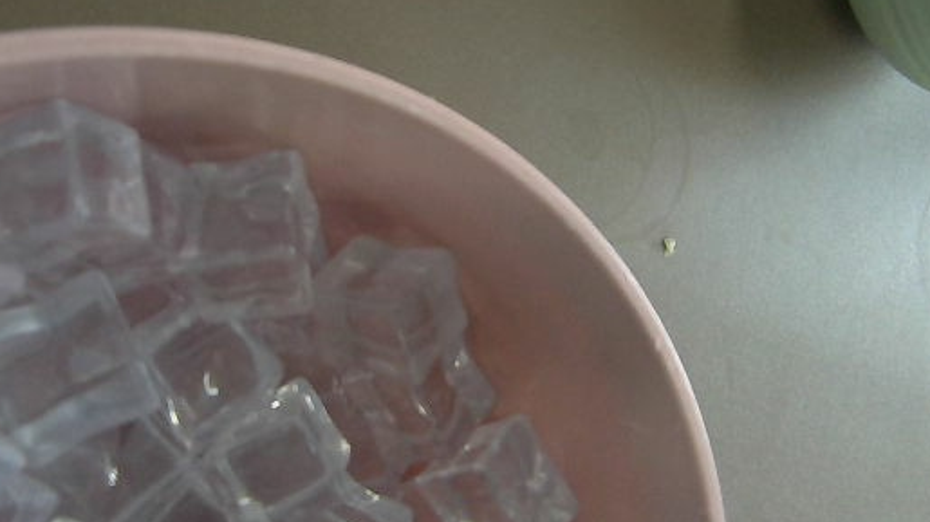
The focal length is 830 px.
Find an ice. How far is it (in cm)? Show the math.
Location: (64, 372)
Edges: (31, 306), (90, 438)
Size in pixels = √((90 − 31)² + (438 − 306)²) = 145 px
Real size ≈ 2.6 cm
Distance from the camera = focal length × real size / size in pixels = 830 × 2.6 / 145 = 14.9 cm
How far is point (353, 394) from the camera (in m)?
0.17
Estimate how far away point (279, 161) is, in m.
0.15
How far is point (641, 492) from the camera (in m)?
0.16
